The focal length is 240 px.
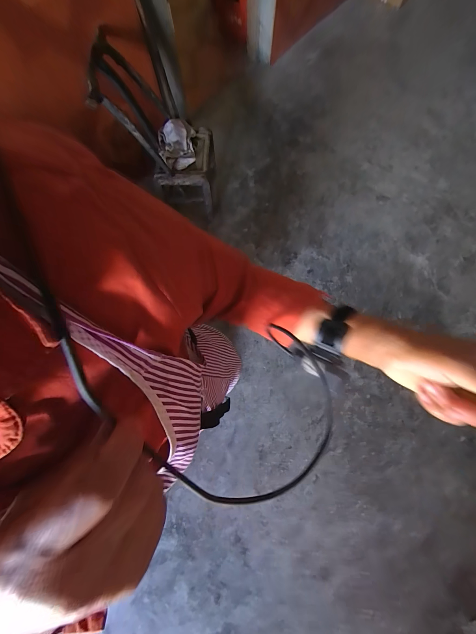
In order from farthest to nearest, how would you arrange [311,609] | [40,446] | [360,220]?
1. [360,220]
2. [311,609]
3. [40,446]

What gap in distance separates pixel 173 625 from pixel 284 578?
0.528 metres

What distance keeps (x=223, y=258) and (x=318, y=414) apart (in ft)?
3.991

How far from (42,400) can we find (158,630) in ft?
5.337

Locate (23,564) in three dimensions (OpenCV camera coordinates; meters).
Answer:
(-0.088, 0.102, 0.099)

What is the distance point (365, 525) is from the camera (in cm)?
113.2

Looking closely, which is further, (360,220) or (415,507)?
(360,220)

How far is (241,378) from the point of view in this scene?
1.303 meters

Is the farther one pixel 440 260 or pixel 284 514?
pixel 440 260

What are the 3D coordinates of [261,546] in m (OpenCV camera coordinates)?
(0.112, 1.075, 1.131)

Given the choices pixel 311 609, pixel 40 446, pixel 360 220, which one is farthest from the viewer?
pixel 360 220

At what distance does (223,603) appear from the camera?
3.552 ft

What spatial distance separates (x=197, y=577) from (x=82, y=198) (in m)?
1.567

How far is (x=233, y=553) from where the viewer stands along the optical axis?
112.4 cm

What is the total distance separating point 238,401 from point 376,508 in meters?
0.815

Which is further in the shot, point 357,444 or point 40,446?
point 357,444

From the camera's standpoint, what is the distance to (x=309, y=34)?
1644 millimetres

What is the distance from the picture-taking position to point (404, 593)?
1072 mm

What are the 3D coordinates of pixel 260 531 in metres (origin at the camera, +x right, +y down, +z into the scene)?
(0.108, 1.026, 1.153)

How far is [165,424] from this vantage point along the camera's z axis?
194mm

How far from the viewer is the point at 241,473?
1.207 metres

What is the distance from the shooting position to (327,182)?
149.1 centimetres

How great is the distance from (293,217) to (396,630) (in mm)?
2038
